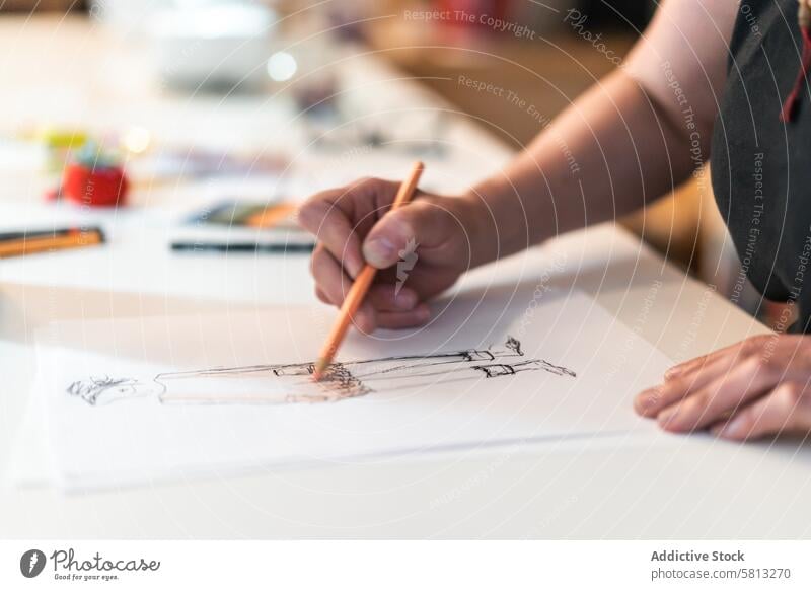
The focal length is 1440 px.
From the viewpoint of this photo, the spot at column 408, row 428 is 84 cm away.
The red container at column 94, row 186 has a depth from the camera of 126 cm.
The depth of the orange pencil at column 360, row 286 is 96 cm.
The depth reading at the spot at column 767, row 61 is 98 cm.
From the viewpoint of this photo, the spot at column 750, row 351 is 84 cm away.
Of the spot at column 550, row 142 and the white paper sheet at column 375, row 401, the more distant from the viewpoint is the spot at column 550, row 142.
